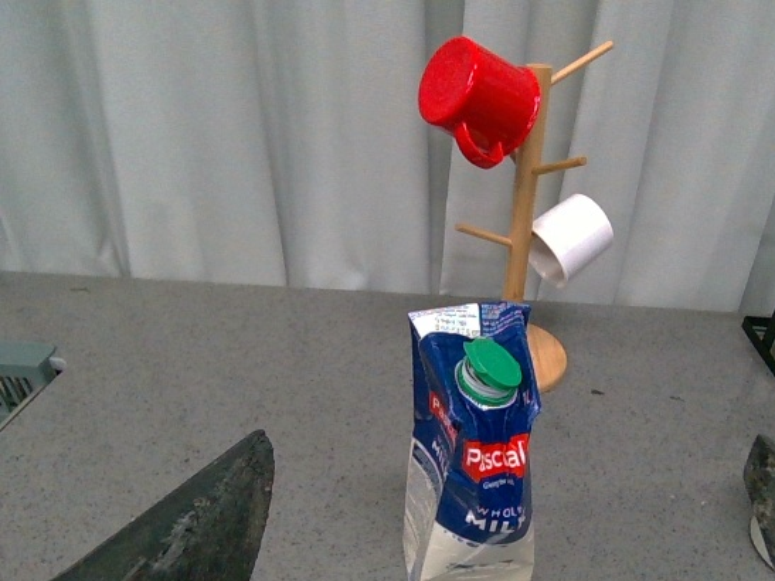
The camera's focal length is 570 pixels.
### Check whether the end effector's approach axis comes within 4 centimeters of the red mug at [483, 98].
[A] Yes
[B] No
[A] Yes

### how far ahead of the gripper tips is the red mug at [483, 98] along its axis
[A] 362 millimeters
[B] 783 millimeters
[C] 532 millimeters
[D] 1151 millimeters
[A] 362 millimeters

